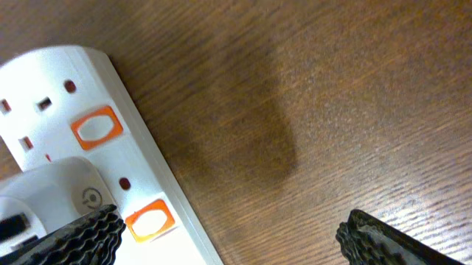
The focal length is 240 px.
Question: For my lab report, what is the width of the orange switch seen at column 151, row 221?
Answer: 2 centimeters.

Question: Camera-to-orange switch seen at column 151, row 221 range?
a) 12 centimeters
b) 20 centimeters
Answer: a

